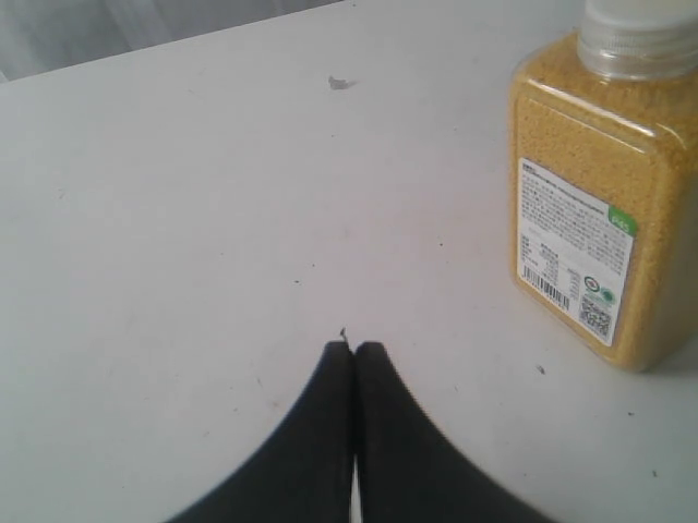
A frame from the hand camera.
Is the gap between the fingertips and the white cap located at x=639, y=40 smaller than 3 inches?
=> no
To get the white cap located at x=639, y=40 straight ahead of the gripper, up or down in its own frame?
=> up
